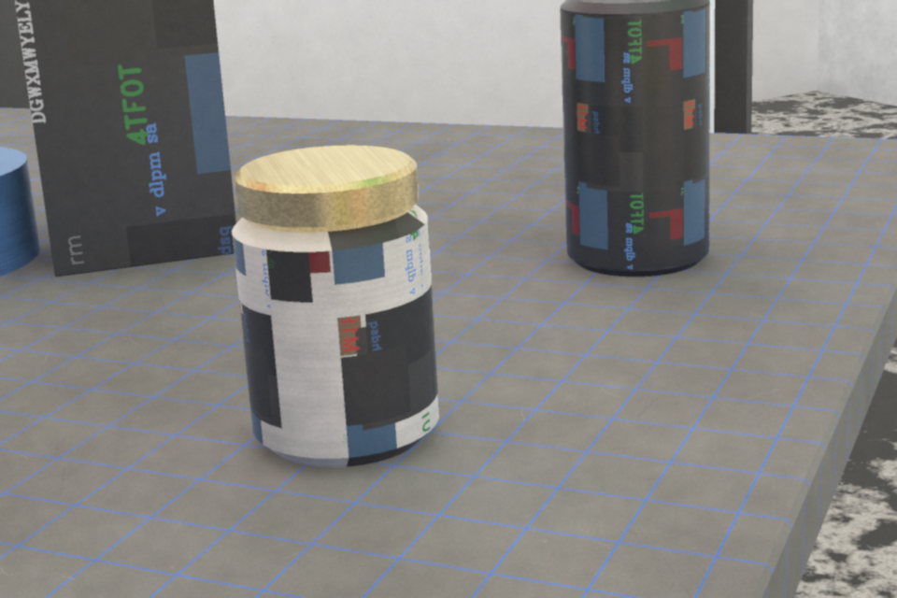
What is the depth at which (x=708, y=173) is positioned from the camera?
66.3cm

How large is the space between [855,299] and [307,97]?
3.62 m

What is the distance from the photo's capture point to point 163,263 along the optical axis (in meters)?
0.72

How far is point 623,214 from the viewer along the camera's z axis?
647mm

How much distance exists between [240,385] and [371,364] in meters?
0.11

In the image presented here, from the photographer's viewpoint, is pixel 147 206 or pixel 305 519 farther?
pixel 147 206

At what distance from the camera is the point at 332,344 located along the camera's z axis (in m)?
0.46

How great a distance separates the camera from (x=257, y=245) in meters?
0.46

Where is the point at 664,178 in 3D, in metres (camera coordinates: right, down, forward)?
(0.095, -0.053, 0.641)

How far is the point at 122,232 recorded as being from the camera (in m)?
0.71

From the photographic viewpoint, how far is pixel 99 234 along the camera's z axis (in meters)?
0.71

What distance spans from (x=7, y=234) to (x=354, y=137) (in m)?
0.31

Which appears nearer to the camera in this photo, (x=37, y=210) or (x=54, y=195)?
(x=54, y=195)

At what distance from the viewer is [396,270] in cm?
46.4

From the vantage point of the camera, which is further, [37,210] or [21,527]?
[37,210]

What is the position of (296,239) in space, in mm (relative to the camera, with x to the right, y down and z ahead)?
(-47, -18, 456)

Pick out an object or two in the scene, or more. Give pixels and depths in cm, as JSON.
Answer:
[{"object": "jar", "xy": [335, 304], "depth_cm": 45.8}]

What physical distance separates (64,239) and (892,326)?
15.13 inches
